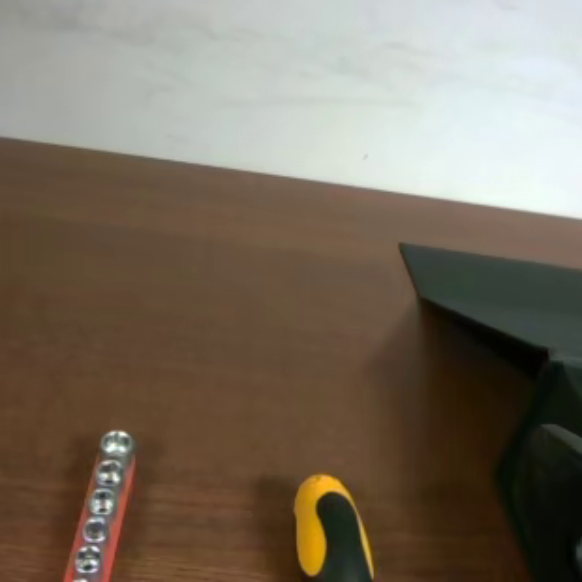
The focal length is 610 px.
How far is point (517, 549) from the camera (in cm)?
28.8
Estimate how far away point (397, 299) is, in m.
0.464
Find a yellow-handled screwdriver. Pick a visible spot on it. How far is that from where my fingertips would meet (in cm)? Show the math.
Where the fingertips would meet: at (231, 461), depth: about 9.5 cm
Yellow-handled screwdriver: at (333, 537), depth: about 24.3 cm
Ahead = object depth - fingertip depth = 24.3 - 9.5 = 14.8 cm
Right of the fingertips: about 3.9 cm
Down from the fingertips: about 8.3 cm
Total distance = sqrt(ahead^2 + right^2 + down^2) = sqrt(14.8^2 + 3.9^2 + 8.3^2) = 17.4 cm
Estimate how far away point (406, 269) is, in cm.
50.7
